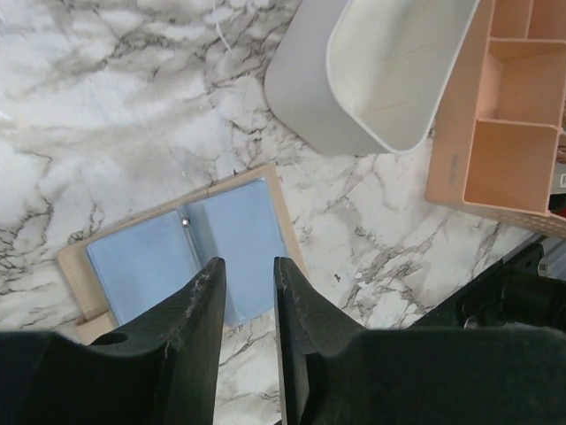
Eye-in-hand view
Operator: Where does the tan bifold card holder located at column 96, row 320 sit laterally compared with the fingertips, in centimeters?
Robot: Left 9.9 cm.
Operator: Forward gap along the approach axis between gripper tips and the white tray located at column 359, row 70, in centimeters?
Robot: 23.3 cm.
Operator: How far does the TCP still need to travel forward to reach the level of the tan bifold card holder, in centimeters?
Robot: 2.1 cm.
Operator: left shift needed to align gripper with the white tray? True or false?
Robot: False.
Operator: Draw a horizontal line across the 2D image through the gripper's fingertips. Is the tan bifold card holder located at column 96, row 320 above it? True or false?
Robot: False.
